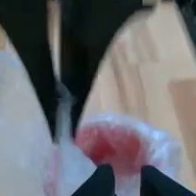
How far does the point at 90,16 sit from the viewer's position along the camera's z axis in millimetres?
138

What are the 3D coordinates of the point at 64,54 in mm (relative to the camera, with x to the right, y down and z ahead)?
(-17, -22, 163)

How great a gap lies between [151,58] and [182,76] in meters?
0.06

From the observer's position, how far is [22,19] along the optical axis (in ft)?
0.43

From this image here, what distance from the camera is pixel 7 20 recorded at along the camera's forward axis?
0.13m

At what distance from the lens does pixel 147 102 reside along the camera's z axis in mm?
401

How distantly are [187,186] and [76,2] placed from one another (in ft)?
0.82

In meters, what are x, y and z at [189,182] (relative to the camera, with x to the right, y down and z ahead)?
(0.099, 0.091, 0.326)

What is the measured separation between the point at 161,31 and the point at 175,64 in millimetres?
72

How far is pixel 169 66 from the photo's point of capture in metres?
0.44

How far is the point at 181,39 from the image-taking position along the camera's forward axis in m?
0.47

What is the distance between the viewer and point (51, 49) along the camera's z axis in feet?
0.48

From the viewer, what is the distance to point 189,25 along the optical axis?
1.608 feet

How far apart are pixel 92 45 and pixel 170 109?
0.863 ft

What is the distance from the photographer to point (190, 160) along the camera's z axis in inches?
13.50

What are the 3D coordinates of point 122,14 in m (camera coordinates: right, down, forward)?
(0.011, -0.037, 0.141)
